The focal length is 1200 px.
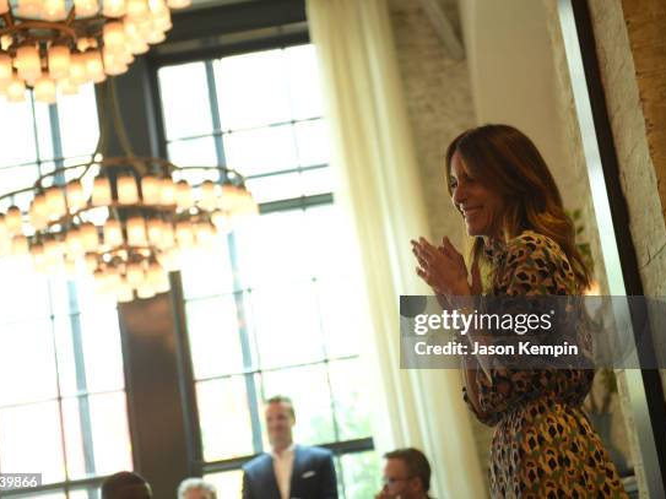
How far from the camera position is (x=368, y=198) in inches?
346

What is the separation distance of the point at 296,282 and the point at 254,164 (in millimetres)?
1039

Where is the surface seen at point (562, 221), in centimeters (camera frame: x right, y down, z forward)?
(48, -6, 252)

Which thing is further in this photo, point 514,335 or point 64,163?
point 64,163

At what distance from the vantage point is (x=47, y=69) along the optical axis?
5.87 m

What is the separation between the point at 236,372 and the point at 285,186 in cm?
155

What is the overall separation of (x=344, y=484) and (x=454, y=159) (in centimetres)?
667

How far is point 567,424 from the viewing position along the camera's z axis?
2.38m

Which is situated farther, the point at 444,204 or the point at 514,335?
the point at 444,204

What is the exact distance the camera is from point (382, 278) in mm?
8610

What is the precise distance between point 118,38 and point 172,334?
358 centimetres

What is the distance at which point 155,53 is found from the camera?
9734 mm

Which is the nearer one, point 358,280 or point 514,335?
point 514,335

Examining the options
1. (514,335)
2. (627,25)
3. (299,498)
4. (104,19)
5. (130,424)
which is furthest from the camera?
(130,424)

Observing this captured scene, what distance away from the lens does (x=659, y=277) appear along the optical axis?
10.7 ft

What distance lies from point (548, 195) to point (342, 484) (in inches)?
263

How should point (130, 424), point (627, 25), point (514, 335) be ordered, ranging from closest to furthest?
1. point (514, 335)
2. point (627, 25)
3. point (130, 424)

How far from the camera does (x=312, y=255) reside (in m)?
9.45

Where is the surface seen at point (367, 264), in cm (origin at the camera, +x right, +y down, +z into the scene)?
(25, 11, 865)

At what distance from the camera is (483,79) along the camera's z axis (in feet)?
29.0

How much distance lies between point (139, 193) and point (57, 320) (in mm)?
3024

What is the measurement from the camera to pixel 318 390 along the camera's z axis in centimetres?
920

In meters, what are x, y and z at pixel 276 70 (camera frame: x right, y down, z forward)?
(-0.46, -1.46, 9.80)
